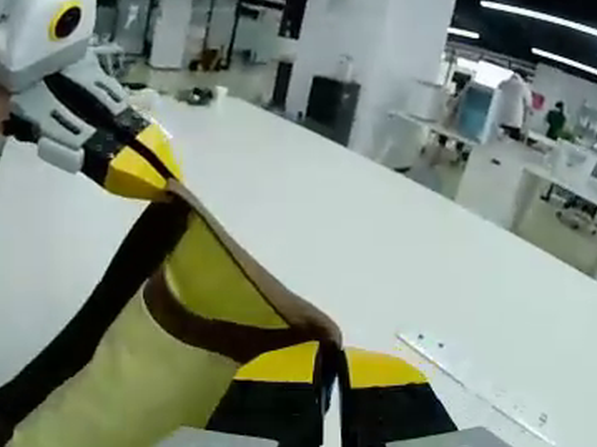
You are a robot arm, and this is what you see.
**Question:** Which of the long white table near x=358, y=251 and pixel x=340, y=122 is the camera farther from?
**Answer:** pixel x=340, y=122

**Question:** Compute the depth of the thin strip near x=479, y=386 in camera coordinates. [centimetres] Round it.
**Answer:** 40 centimetres

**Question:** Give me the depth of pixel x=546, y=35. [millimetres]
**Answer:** 4084 millimetres

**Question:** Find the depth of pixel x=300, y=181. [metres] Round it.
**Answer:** 0.93 metres

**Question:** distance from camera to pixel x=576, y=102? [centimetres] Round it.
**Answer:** 419 centimetres

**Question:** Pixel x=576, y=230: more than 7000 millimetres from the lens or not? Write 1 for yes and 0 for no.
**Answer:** 0

